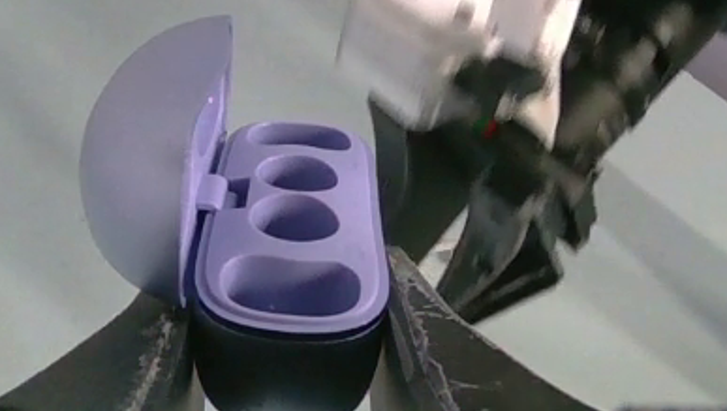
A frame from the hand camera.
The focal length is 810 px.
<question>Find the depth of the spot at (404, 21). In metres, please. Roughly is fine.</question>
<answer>Around 0.24 m.</answer>
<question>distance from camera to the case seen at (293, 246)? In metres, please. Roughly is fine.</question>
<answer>0.11 m or so.</answer>
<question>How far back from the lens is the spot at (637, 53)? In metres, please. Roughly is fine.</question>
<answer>Around 0.31 m.</answer>
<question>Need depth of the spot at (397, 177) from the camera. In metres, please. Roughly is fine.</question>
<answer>0.32 m.</answer>
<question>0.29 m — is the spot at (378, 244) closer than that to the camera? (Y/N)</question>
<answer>Y</answer>
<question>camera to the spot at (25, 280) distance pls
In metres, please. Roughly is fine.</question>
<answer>Maybe 0.44 m.</answer>
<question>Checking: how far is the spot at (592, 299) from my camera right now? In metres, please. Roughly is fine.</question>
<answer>Close to 0.59 m.</answer>
